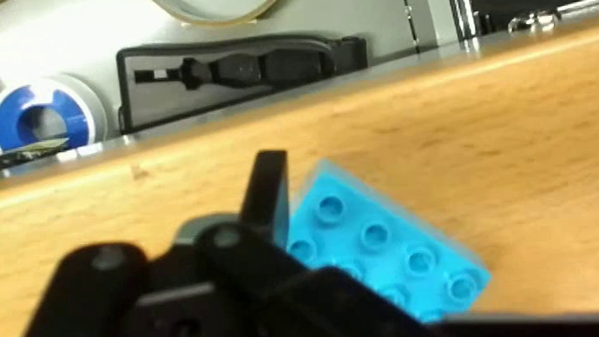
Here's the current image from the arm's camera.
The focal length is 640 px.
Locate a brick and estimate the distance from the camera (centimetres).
(390, 243), 20.0 centimetres
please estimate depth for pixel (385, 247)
~20.0 centimetres
